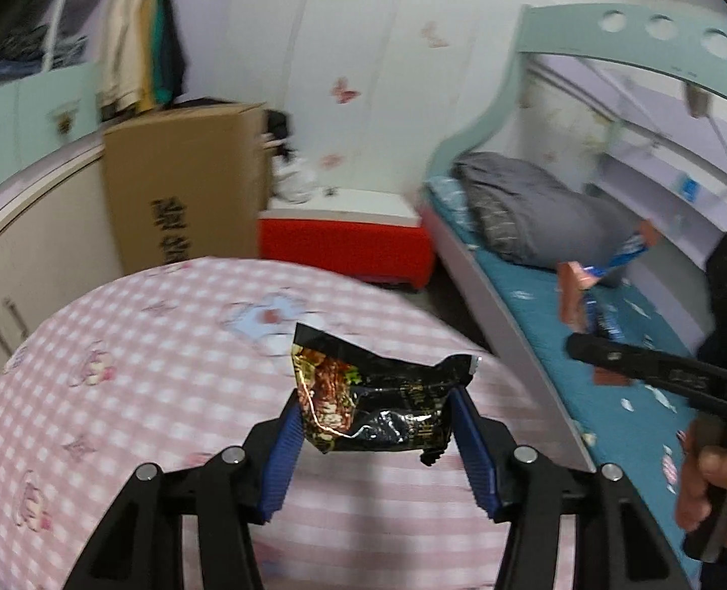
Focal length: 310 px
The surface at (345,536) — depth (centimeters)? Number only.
14
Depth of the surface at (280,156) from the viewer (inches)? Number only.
46
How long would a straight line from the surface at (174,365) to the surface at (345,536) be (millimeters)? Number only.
183
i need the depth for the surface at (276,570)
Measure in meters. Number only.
0.12
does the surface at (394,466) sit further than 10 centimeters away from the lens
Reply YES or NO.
YES.
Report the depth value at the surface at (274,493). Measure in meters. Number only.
0.07
